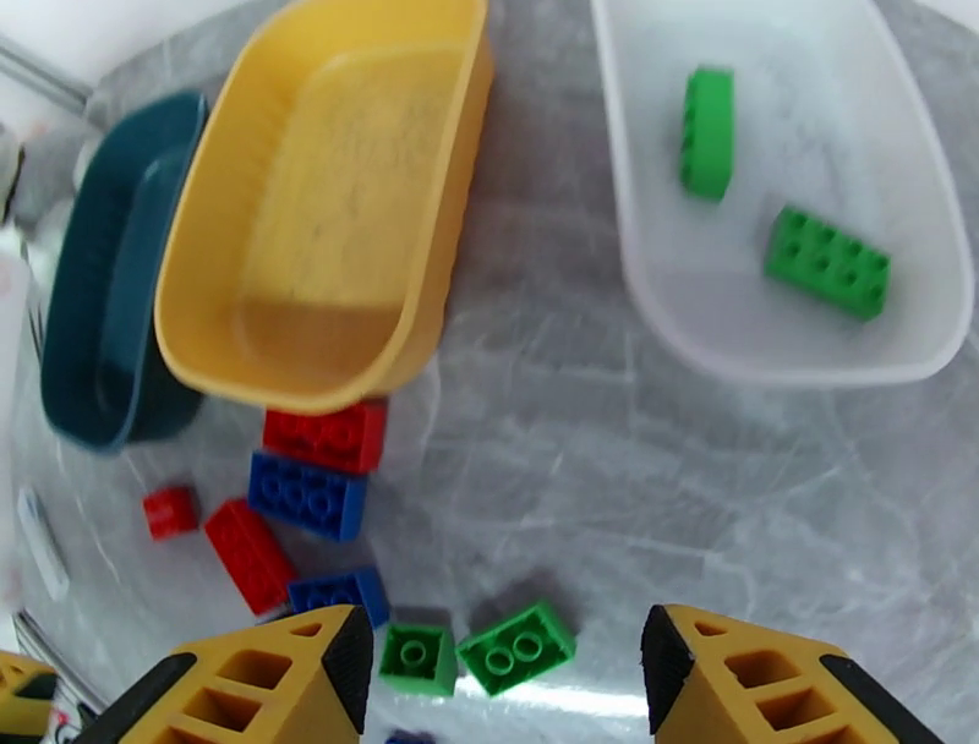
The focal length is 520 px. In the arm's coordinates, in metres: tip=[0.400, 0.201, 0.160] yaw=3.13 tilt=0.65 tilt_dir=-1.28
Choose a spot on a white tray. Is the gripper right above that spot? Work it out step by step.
White tray: at (844, 135)
Going straight down, the gripper lands at: (579, 521)
Offset right in the picture ≈ 0.165 m
Offset up in the picture ≈ 0.198 m
Picture right, in the arm's axes = (cos(yaw), sin(yaw)) = (cos(3.13), sin(3.13)) = (-1.000, 0.012)
Picture up, in the arm's axes = (-sin(yaw), cos(yaw)) = (-0.012, -1.000)
Move = offset right · picture right + offset up · picture up = 0.165 · (-1.000, 0.012) + 0.198 · (-0.012, -1.000) = (-0.167, -0.196) m
Goal = tip + move = (0.400, 0.201) + (-0.167, -0.196) = (0.233, 0.005) m
Distance to move = √((-0.167)² + (-0.196)²) = 0.257 m
Lined up (within 0.02 m)? 0.257 ≥ 0.02, so no
